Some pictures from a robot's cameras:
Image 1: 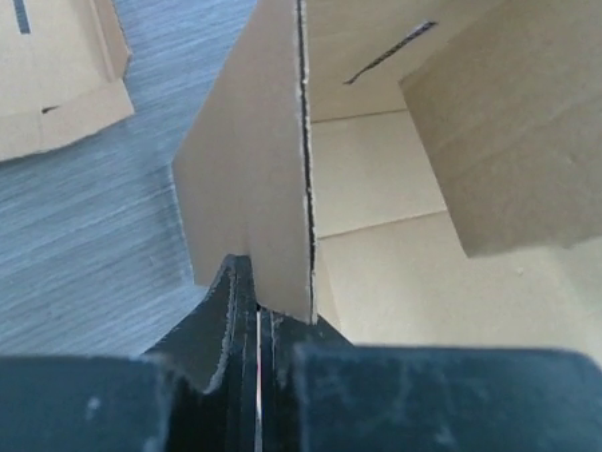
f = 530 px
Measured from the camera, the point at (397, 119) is 30 cm away.
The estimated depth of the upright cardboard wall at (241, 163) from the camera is 13 cm.
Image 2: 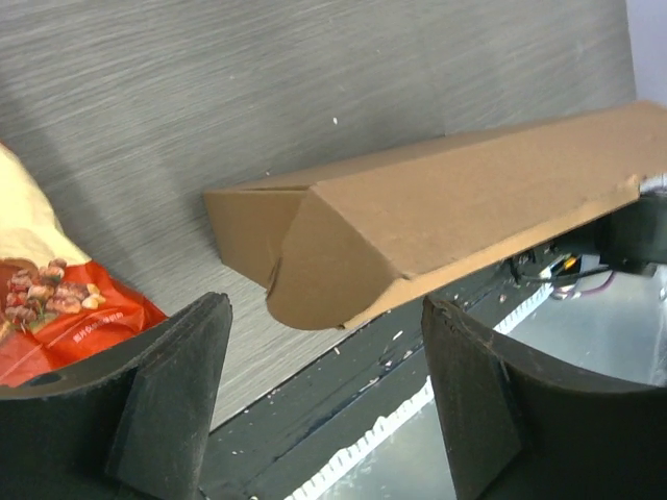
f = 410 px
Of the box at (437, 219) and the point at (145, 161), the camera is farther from the point at (145, 161).
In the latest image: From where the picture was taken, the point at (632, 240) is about 42 cm away.
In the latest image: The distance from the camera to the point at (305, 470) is 39 cm.
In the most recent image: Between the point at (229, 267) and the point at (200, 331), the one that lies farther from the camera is the point at (229, 267).
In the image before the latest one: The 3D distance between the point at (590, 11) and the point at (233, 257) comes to 11 cm.
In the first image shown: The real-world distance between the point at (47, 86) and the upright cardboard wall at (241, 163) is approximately 15 cm.
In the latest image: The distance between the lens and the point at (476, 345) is 9 cm.
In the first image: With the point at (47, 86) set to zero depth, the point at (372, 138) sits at 5 cm.
